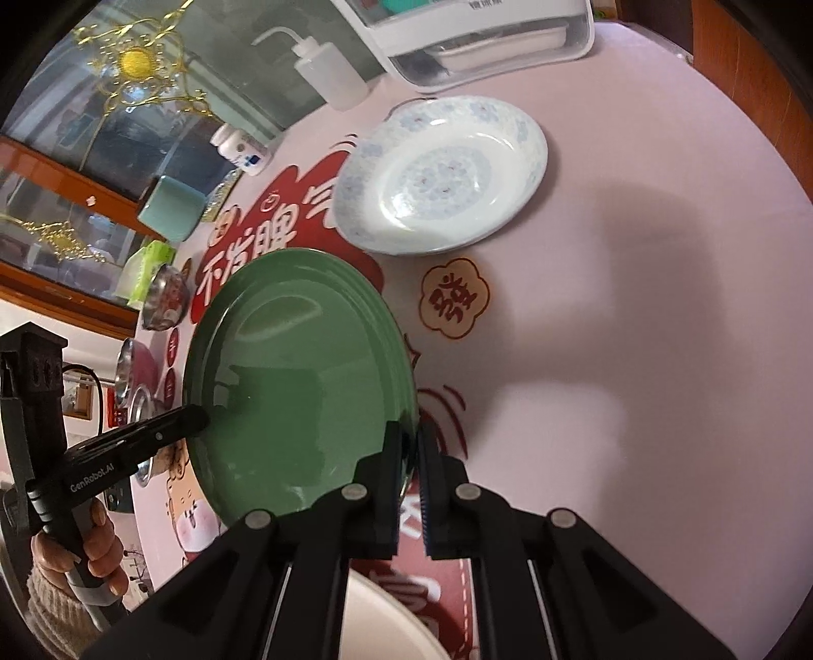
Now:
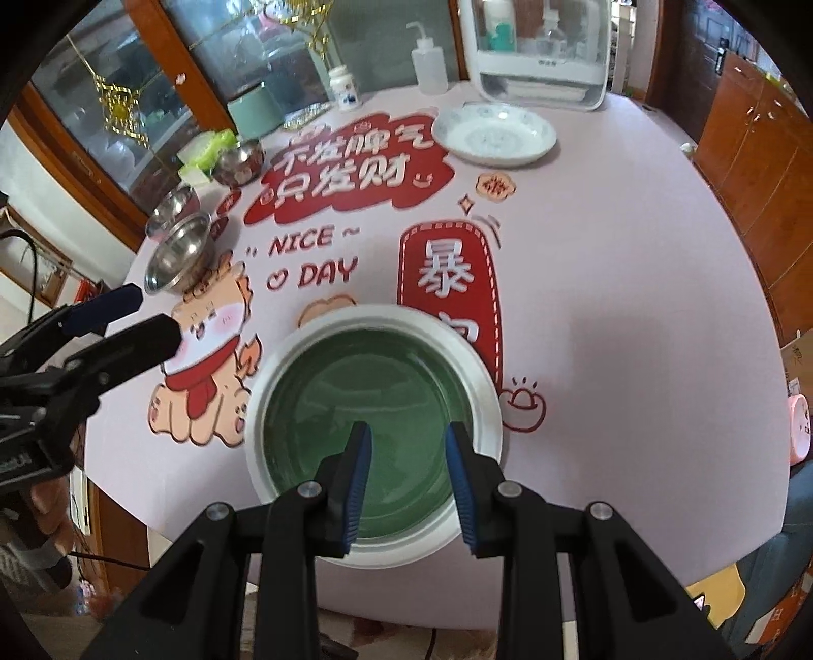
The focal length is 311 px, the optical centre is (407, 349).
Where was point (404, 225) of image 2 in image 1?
hidden
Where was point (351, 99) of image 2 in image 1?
[253, 160]
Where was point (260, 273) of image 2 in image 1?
hidden
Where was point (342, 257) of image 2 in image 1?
hidden
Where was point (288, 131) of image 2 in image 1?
[209, 222]
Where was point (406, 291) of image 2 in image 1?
hidden
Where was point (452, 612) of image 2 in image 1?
out of view
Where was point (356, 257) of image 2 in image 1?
hidden
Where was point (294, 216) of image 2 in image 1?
hidden
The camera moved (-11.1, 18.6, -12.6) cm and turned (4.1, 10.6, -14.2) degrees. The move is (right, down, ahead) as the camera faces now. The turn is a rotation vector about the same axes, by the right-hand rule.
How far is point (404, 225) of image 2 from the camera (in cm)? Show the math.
In image 1: hidden, so can't triangulate
Depth: about 33.5 cm
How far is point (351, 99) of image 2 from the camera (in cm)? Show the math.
In image 1: (253, 160)
Lens distortion: too large to triangulate
Depth: about 47.1 cm
